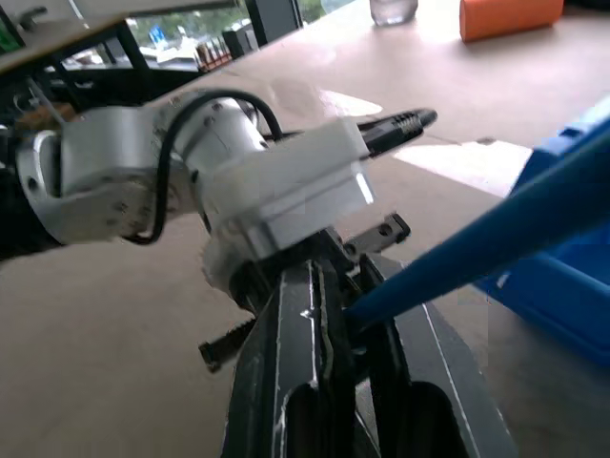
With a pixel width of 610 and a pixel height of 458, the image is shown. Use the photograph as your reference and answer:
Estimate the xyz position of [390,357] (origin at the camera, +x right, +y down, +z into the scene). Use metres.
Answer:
(0.015, 0.022, 0.064)

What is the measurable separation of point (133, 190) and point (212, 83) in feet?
1.454

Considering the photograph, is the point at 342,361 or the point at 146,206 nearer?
the point at 342,361

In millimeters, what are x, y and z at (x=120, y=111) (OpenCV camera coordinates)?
(-91, -60, 189)

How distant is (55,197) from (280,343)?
0.167 meters

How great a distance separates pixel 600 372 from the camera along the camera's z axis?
0.159 meters

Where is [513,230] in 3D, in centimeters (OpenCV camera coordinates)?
(2.2, 0.0, 3.9)

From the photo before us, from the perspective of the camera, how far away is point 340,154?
11.8 cm

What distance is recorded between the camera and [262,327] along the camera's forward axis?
0.069 metres

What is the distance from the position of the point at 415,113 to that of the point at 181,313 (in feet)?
0.594

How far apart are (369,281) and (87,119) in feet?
0.579

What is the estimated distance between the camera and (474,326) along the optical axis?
18.4cm

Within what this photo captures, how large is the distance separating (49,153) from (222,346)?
0.131 m

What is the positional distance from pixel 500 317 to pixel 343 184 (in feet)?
0.409

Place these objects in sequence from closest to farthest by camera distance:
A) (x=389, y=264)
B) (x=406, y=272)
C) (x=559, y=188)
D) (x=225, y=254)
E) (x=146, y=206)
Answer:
(x=559, y=188), (x=406, y=272), (x=389, y=264), (x=225, y=254), (x=146, y=206)

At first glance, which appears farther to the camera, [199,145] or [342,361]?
[199,145]

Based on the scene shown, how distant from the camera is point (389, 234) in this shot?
173 millimetres

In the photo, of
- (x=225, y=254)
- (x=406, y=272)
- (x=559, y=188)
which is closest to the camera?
(x=559, y=188)

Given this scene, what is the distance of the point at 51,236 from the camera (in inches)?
7.43

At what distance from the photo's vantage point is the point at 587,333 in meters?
0.137

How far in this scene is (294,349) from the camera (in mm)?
63

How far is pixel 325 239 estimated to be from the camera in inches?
5.62

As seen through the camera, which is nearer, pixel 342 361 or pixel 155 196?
pixel 342 361
